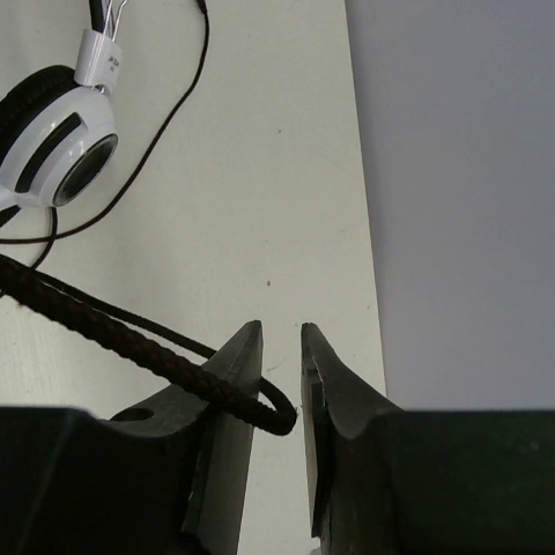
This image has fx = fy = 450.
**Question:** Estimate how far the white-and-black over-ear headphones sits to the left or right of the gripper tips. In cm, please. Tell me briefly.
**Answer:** About 16.0 cm to the left.

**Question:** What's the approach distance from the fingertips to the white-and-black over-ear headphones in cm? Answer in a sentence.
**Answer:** It's 15.4 cm.

